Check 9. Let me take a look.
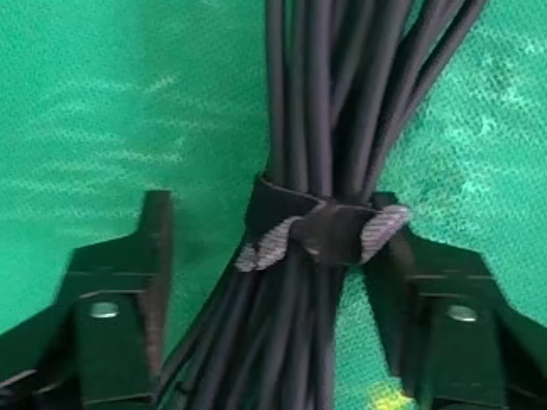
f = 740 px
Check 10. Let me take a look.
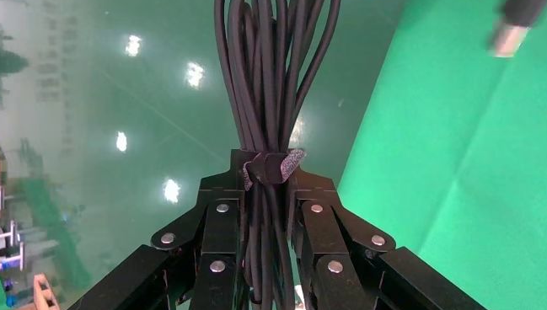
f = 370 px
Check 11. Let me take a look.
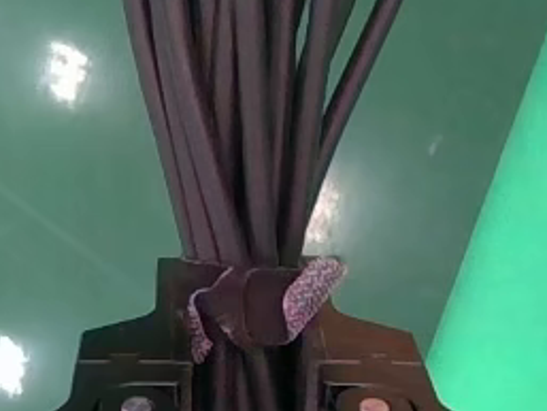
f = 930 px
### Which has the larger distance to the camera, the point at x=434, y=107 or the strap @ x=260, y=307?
The point at x=434, y=107

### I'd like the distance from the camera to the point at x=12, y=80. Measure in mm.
666 mm

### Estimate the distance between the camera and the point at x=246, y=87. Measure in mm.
147 mm

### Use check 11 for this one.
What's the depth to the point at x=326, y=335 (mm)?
147 mm

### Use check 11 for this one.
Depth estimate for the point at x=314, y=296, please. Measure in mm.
147 mm

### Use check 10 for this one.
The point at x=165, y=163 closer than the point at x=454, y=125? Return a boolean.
False

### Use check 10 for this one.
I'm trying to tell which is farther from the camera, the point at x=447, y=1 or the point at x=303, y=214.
The point at x=447, y=1

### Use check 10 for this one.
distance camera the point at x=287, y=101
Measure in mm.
151 mm

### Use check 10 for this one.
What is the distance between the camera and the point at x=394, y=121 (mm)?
414 mm

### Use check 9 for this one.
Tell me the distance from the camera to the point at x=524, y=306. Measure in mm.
176 mm

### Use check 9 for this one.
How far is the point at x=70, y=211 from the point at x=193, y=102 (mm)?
40 mm

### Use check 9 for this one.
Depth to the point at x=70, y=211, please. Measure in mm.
173 mm

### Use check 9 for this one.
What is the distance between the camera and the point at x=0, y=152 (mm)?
170 mm

